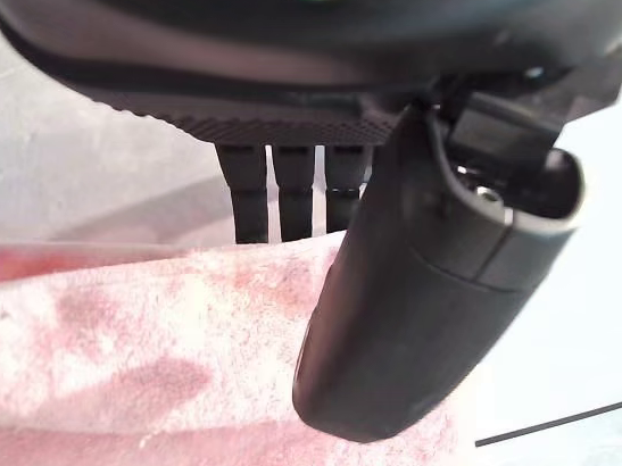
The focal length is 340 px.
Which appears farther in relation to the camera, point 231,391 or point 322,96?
point 231,391

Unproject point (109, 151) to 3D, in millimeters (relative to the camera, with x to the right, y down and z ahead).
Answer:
(-128, -52, 229)

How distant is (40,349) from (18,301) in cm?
2.2

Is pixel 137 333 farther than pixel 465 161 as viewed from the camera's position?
Yes

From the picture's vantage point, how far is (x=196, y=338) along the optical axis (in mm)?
153

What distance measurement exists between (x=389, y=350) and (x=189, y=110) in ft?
0.20

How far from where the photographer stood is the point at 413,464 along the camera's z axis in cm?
17.6

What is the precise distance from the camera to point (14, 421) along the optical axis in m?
0.15

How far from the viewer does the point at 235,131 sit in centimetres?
8.2

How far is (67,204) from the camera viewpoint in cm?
23.0

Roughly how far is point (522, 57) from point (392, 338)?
52 mm

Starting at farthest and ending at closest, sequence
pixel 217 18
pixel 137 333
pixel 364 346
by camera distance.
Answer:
1. pixel 137 333
2. pixel 364 346
3. pixel 217 18

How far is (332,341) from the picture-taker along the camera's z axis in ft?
0.26

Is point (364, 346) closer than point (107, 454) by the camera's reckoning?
Yes

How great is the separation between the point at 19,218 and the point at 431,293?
10.53 inches

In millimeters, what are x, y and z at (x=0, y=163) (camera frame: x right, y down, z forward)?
(-197, -45, 231)

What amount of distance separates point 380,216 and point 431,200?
12 mm

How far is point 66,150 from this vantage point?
0.23 meters

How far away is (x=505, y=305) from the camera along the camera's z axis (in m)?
0.06

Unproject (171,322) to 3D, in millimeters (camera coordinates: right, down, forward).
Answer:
(-59, 38, 152)

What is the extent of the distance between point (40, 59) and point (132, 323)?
0.375 ft

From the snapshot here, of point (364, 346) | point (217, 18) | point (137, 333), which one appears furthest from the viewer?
point (137, 333)

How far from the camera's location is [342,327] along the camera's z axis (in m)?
0.08
